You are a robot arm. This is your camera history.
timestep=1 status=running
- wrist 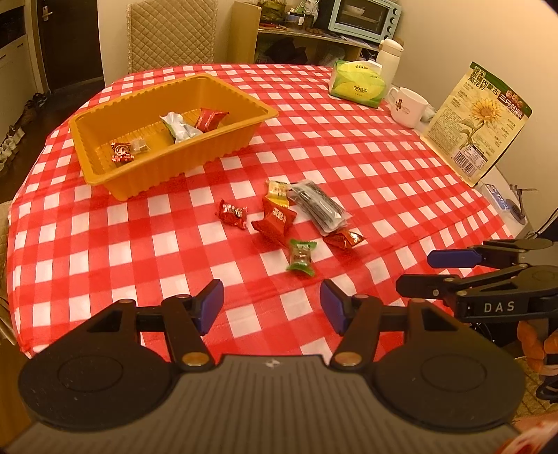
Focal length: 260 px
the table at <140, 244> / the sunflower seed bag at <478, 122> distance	688 mm
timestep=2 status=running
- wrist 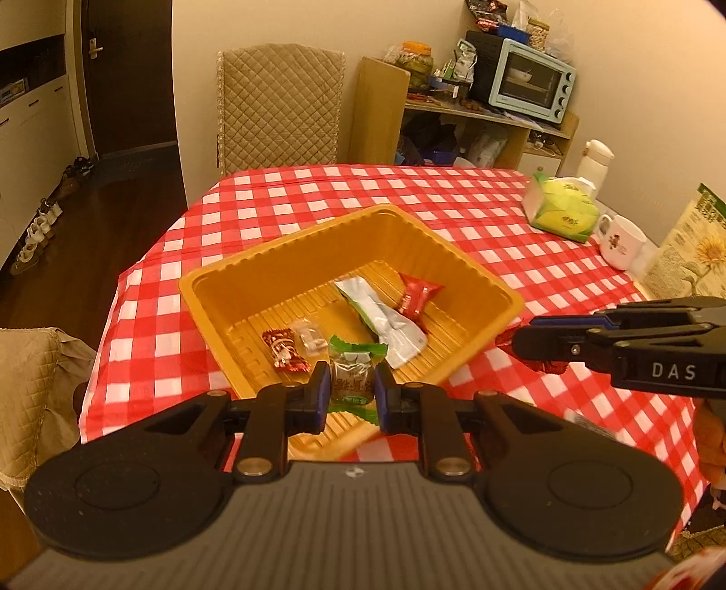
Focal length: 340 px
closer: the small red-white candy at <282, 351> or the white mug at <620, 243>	The small red-white candy
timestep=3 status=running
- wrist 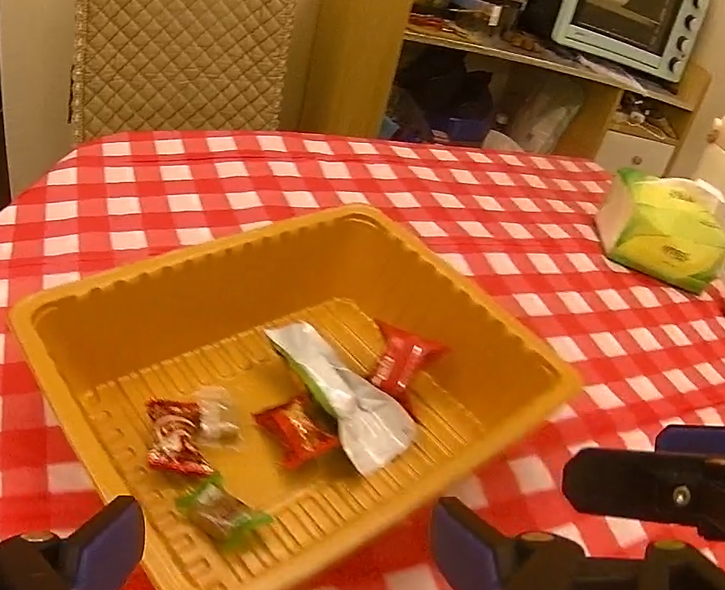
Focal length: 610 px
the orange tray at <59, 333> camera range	318 mm
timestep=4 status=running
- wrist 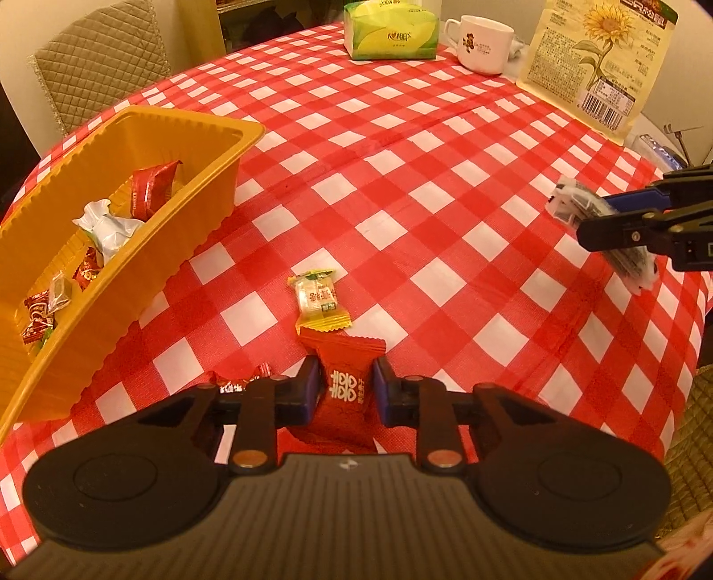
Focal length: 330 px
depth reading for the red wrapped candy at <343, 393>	147 mm
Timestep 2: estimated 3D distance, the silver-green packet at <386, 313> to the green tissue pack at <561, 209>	430 mm
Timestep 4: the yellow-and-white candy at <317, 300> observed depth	195 mm
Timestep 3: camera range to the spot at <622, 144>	1393 mm
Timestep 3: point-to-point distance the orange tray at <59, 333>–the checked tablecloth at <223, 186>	277 mm
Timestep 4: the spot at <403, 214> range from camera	245 mm
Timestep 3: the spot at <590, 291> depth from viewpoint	580 mm
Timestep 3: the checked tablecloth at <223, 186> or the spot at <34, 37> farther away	The spot at <34, 37>
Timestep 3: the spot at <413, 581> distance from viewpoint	301 mm
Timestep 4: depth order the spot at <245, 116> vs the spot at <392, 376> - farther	The spot at <245, 116>
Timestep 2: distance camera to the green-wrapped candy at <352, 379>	140 mm
